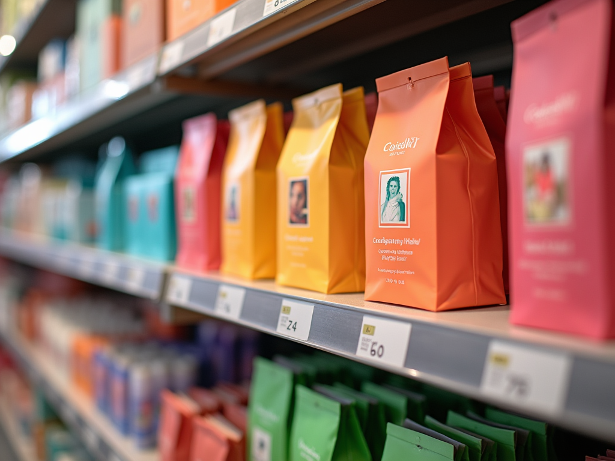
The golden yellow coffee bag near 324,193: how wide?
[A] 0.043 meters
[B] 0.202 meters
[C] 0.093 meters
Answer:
C
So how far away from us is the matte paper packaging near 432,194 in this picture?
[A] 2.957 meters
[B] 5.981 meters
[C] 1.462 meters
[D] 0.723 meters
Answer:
D
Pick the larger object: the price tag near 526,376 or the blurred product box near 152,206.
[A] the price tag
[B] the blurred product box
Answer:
B
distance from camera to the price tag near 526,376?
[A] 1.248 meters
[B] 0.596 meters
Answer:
B
